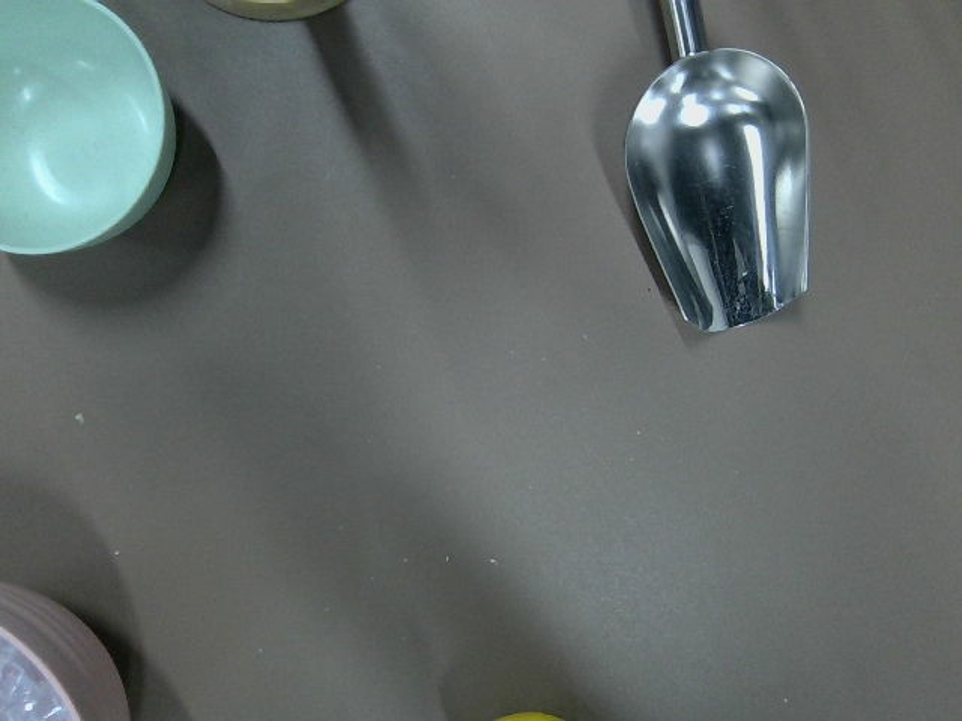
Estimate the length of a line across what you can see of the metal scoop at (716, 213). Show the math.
True size ≈ 14.5 cm
Edges: (716, 50), (716, 329)
Size in pixels = 329 - 50 = 279 px
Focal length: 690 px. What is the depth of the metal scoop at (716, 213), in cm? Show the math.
Depth = focal length × true size / size in pixels = 690 × 14.5 / 279 = 35.9 cm
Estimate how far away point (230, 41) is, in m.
0.40
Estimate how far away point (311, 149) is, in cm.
39.9
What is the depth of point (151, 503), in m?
0.41
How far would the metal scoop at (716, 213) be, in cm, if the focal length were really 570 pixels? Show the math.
Depth = focal length × true size / size in pixels = 570 × 14.5 / 279 = 29.6 cm
